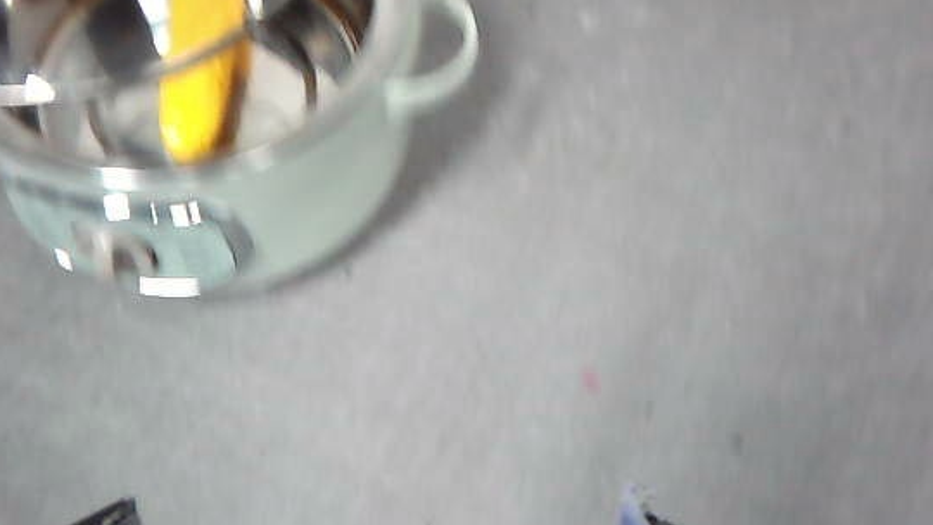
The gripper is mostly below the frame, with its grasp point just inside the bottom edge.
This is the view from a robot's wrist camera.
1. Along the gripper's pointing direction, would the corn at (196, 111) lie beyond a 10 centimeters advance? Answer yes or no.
yes
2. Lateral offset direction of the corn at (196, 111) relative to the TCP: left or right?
left
